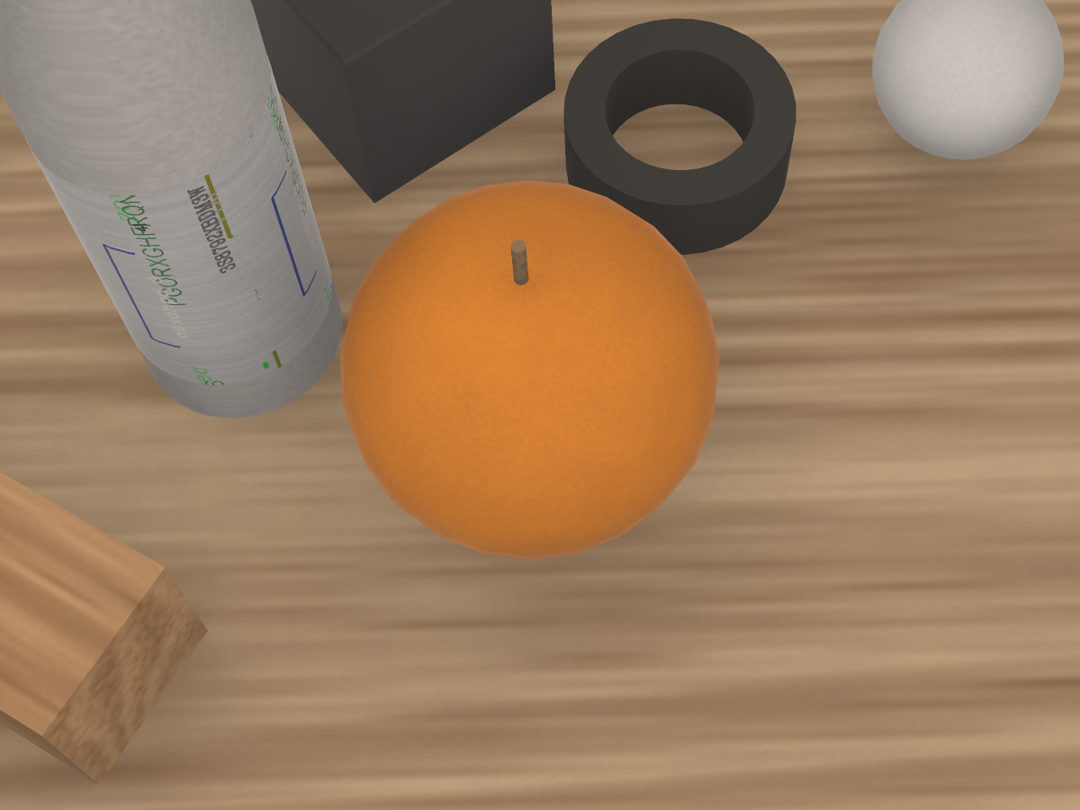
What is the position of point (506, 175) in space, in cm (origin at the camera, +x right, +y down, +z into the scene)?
(-0.8, -5.2, 36.0)

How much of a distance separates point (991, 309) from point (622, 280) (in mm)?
105

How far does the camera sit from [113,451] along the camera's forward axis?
332mm

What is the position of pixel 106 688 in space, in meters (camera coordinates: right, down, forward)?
(-0.077, 0.050, 0.284)

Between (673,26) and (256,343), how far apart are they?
119mm

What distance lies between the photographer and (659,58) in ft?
1.155

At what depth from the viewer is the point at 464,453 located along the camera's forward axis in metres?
0.270

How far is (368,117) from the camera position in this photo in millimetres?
332

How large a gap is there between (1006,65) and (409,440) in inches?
5.82

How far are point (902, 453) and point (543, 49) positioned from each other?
0.388 ft

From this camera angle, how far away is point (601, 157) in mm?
338

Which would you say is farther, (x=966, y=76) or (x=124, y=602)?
(x=966, y=76)

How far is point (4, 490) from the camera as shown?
29.1 centimetres

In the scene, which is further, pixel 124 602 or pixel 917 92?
pixel 917 92

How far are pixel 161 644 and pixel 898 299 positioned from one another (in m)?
0.167

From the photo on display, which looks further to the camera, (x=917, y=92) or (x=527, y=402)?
(x=917, y=92)

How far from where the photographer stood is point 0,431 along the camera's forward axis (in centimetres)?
33.5

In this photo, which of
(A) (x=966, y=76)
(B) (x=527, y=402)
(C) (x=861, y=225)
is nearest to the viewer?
(B) (x=527, y=402)

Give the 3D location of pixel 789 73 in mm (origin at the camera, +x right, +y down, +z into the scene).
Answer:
(58, -77, 370)

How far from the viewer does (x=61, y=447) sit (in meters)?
0.333

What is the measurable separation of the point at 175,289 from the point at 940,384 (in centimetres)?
15.6

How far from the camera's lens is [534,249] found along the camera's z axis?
274mm

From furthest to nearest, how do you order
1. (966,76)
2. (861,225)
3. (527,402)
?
(861,225)
(966,76)
(527,402)
